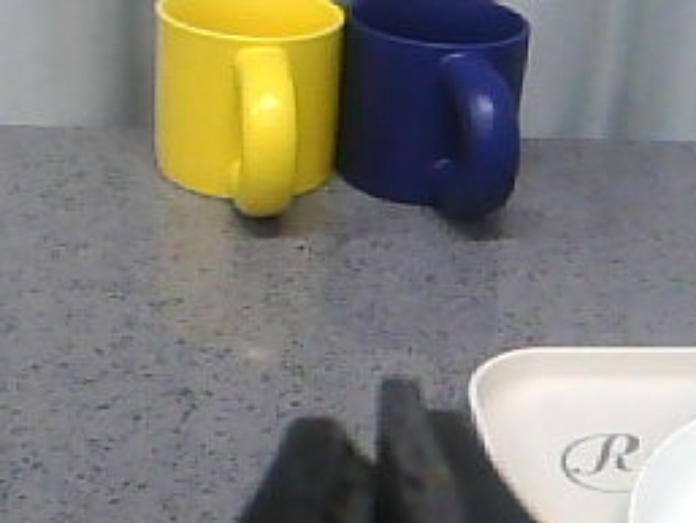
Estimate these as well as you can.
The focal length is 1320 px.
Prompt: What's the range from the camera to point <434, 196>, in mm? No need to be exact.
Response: 620 millimetres

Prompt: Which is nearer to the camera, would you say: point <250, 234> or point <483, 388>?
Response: point <483, 388>

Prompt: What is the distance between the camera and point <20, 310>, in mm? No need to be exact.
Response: 521 millimetres

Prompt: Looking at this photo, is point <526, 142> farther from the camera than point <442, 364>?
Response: yep

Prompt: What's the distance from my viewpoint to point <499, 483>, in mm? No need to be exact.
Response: 104 millimetres

